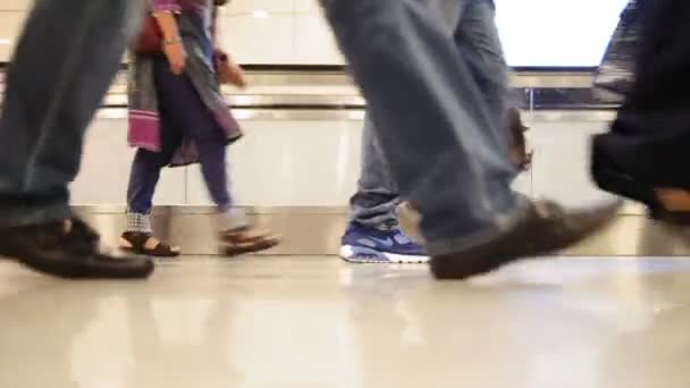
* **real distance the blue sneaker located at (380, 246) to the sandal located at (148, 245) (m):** 0.95
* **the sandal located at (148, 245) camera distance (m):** 4.27
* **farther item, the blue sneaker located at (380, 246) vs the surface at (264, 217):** surface at (264, 217)
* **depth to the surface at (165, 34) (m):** 4.09
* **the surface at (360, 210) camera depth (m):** 3.71
